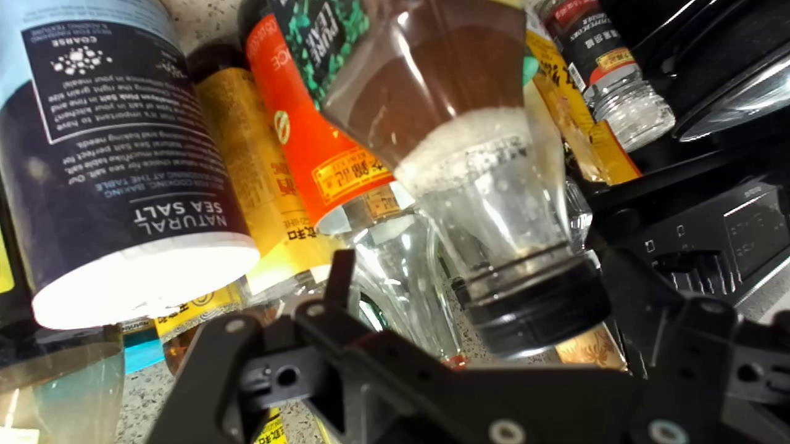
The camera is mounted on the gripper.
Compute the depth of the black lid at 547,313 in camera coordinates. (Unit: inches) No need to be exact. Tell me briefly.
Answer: The black lid at 547,313 is at a depth of 5 inches.
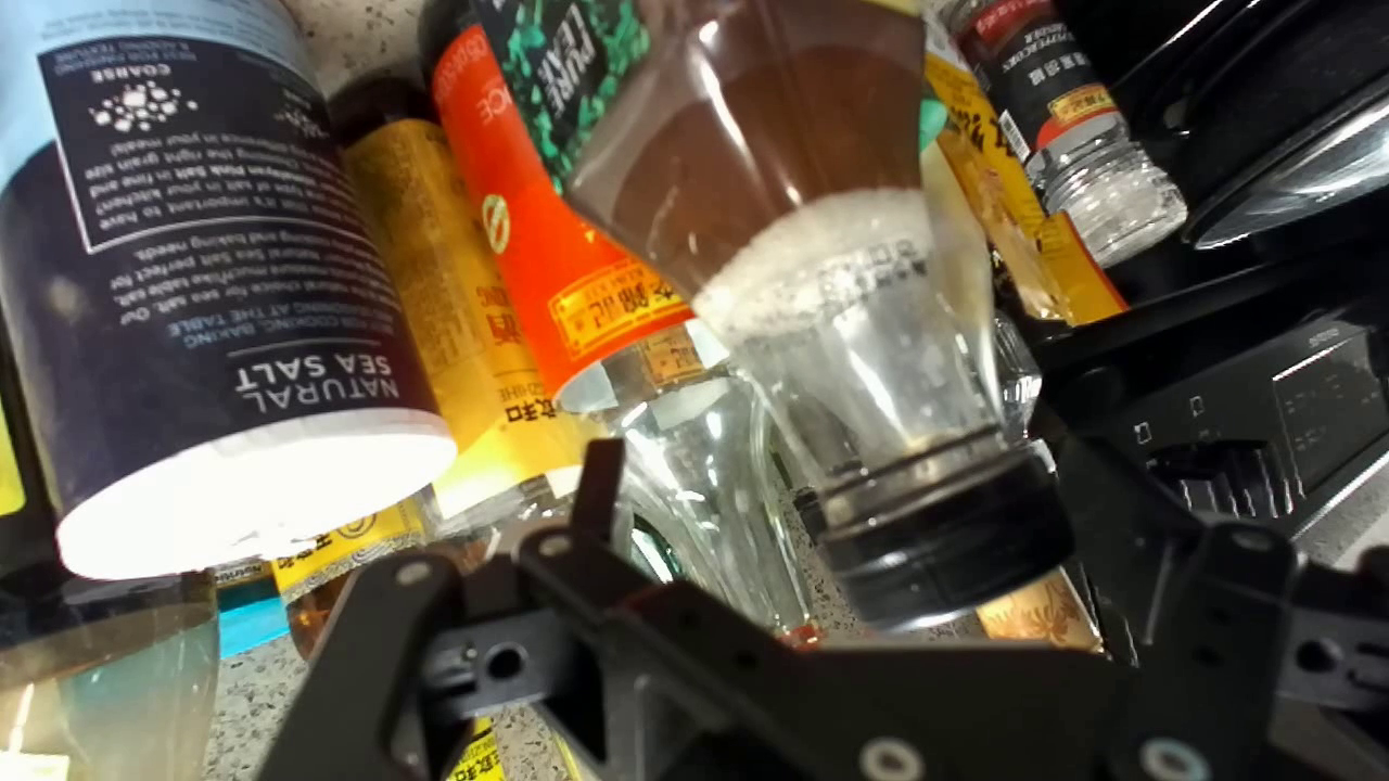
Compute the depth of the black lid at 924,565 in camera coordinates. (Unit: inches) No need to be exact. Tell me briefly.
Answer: The black lid at 924,565 is at a depth of 5 inches.
